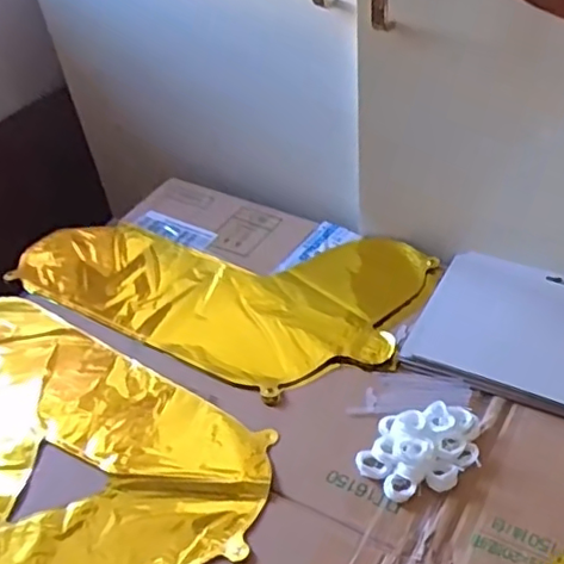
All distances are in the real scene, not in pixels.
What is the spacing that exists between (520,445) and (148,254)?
1.470ft

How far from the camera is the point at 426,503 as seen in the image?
0.491 m

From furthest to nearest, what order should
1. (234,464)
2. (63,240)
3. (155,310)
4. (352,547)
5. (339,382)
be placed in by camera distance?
(63,240) → (155,310) → (339,382) → (234,464) → (352,547)

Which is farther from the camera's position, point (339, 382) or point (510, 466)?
point (339, 382)

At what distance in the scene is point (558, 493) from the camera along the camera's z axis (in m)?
0.489

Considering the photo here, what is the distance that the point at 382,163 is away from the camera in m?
0.706

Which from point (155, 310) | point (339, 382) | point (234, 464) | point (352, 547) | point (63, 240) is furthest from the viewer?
point (63, 240)

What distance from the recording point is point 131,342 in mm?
660

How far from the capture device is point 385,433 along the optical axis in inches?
21.05

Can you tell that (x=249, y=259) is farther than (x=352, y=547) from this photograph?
Yes

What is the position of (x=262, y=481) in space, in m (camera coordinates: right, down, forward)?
(-0.014, 0.161, 0.519)

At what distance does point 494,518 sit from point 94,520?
0.308 metres

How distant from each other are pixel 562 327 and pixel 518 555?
0.241m

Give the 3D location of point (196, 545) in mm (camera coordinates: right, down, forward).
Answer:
(-63, 199, 485)

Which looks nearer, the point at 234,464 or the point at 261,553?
the point at 261,553

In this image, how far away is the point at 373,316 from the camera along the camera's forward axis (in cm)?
66.2

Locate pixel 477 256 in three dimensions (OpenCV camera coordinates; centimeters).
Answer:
(20.9, -2.3, 70.0)

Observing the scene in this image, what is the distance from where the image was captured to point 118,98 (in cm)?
113.9

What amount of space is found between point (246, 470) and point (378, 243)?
0.318m

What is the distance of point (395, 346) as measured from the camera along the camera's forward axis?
0.608 meters

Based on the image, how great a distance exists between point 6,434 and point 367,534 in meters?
0.324

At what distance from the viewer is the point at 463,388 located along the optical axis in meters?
0.572

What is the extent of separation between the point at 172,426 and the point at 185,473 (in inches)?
2.02
